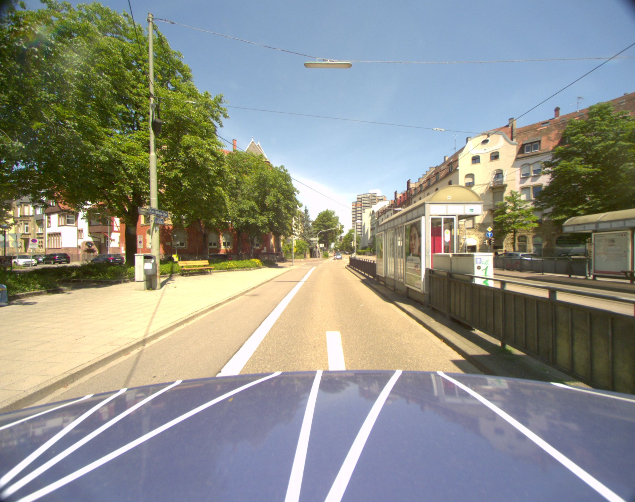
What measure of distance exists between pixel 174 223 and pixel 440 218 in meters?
30.4

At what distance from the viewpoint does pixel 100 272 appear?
11226mm

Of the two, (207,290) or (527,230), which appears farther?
(527,230)

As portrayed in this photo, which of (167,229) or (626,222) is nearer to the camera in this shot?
(626,222)

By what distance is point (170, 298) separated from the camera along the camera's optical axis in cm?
797

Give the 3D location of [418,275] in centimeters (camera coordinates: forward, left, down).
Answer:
(585, -253, 62)

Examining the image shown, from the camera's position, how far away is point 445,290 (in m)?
4.67

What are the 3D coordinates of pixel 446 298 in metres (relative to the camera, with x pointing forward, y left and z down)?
(4.66, -2.58, 0.94)

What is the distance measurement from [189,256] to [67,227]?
90.3 feet

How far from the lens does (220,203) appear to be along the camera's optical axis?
1679cm

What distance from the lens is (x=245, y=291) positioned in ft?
31.8

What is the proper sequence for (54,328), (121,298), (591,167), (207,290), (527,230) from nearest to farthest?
(54,328) < (121,298) < (207,290) < (591,167) < (527,230)

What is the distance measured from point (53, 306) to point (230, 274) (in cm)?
917

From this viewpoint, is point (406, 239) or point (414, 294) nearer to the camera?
point (414, 294)

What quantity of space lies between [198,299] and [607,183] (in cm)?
3303

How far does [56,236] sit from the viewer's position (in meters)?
42.9

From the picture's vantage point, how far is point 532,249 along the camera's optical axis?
33.3 meters

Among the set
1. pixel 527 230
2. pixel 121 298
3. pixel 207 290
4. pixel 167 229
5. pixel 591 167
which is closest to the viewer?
pixel 121 298

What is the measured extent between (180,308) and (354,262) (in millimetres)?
14964

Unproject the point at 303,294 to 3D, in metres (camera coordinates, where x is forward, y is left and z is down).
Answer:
(9.15, 0.56, 1.71)

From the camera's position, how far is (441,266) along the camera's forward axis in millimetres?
5003

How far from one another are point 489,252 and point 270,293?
39.5 m

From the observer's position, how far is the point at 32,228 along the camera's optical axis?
150 feet
